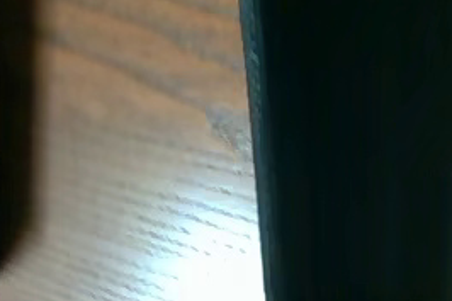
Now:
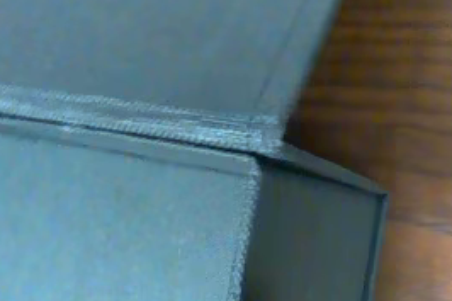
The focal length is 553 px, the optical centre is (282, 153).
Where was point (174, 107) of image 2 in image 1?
out of view
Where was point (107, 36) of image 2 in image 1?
out of view
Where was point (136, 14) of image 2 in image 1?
out of view
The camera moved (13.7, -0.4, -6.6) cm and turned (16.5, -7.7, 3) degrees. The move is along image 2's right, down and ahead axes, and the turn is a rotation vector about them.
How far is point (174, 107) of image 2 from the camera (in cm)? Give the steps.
Match in image 1: out of view, so can't triangulate
Depth by eye ~ 9.6 cm
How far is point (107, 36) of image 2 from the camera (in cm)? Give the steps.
Match in image 1: out of view, so can't triangulate
Depth by eye ~ 11.3 cm
